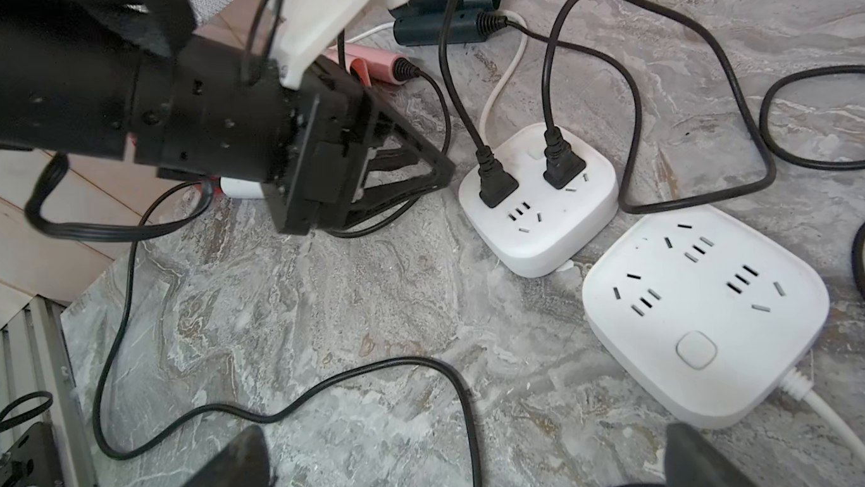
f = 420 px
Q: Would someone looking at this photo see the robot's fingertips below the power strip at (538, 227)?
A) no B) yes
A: B) yes
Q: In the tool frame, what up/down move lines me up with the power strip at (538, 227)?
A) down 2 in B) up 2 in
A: A) down 2 in
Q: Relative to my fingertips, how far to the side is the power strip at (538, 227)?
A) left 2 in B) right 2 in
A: B) right 2 in
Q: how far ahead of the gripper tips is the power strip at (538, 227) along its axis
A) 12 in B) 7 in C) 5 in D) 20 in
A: B) 7 in
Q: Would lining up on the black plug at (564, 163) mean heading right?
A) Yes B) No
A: A) Yes
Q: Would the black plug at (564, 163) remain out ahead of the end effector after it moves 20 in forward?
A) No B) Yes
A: A) No
